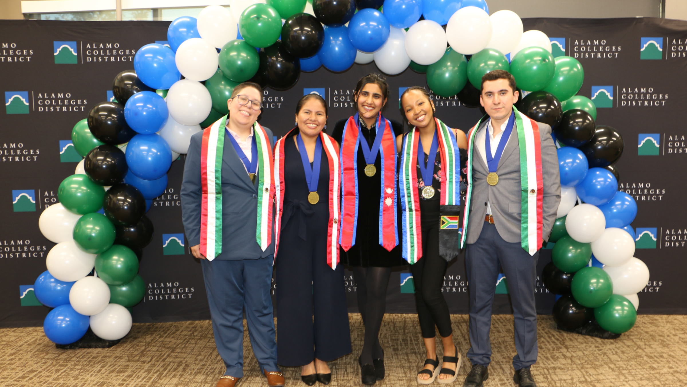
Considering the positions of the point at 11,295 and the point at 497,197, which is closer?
the point at 497,197

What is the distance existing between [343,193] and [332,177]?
13 cm

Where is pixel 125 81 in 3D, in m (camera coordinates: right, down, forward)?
(-1.58, -0.81, 3.07)

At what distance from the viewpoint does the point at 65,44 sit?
11.9ft

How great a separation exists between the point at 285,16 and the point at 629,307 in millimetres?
3291

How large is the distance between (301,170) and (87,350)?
221 cm

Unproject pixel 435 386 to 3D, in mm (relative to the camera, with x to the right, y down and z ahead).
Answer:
(556, 1169, 2574)

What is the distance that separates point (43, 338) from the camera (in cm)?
343

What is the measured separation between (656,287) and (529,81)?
2443mm

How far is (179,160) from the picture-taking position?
146 inches

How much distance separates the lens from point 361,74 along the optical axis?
3695 millimetres

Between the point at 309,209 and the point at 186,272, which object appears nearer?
the point at 309,209

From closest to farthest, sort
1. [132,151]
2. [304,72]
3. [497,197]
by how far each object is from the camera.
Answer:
[497,197] → [132,151] → [304,72]

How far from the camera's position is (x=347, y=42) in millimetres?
2973

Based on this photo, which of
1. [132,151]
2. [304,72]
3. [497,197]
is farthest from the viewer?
[304,72]

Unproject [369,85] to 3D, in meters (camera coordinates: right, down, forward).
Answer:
(0.15, -0.63, 2.48)

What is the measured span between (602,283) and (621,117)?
157cm

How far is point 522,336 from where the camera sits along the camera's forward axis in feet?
8.06

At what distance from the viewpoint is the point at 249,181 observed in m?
2.47

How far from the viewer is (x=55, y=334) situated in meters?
3.10

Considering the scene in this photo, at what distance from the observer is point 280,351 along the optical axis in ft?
8.61

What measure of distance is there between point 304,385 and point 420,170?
4.91 ft

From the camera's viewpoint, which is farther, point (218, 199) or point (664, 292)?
point (664, 292)
